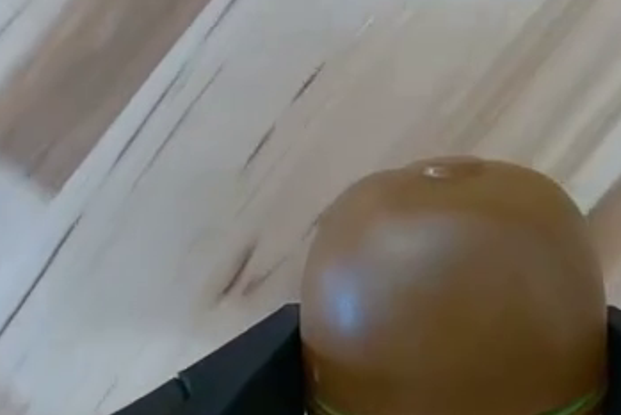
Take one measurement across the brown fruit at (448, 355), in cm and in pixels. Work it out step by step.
Real size ≈ 4.7 cm
Edge pixels: (303, 355), (607, 355)
Size in the image = 607 - 303 = 304 px
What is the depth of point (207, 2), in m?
0.108
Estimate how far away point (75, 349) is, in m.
0.118
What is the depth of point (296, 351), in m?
0.091
